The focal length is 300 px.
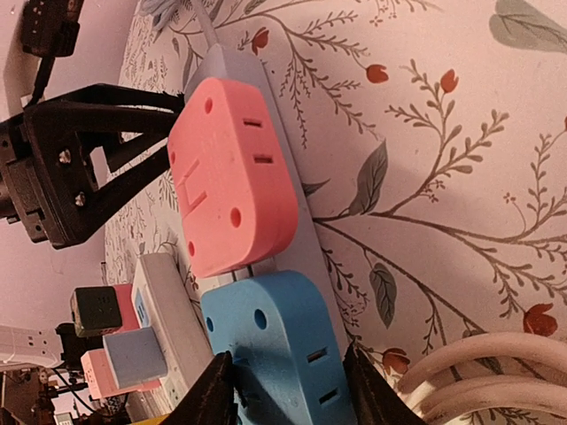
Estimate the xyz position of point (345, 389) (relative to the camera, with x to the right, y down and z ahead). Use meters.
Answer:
(0.018, 0.052, 0.076)

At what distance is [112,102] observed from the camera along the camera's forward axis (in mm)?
178

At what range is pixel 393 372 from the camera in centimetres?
9.6

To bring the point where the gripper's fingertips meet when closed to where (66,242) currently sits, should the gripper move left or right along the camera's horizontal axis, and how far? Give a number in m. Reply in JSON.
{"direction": "left", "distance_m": 0.104}

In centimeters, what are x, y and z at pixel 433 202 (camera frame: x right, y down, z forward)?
(4.6, -0.3, 8.6)

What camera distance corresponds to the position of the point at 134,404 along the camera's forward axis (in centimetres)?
56.3

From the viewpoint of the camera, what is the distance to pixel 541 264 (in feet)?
0.199

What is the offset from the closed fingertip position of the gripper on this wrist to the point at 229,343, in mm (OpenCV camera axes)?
(-21, -7, 2)

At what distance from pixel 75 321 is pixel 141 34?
0.405m

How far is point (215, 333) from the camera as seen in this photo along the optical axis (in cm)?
10.3

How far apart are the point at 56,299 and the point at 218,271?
752 mm

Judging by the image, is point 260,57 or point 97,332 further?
point 97,332

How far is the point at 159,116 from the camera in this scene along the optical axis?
0.411ft

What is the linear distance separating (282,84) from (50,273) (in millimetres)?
718

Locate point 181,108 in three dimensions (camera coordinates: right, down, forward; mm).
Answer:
(-73, -72, 197)

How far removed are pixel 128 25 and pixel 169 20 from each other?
0.313 metres

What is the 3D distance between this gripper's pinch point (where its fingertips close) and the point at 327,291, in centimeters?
3.3

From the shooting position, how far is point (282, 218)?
3.27 inches

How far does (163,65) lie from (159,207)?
14.4 cm

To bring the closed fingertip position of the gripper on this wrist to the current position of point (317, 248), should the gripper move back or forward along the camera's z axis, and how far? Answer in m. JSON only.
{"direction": "forward", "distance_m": 0.024}

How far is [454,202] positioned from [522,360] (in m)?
0.054

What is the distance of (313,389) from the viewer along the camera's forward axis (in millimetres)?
71

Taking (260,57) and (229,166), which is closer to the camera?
(229,166)

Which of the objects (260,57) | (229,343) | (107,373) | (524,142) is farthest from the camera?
(107,373)

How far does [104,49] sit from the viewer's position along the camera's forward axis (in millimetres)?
452

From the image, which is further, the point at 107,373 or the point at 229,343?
the point at 107,373

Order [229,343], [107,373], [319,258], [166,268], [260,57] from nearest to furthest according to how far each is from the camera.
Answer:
[229,343] < [319,258] < [260,57] < [166,268] < [107,373]
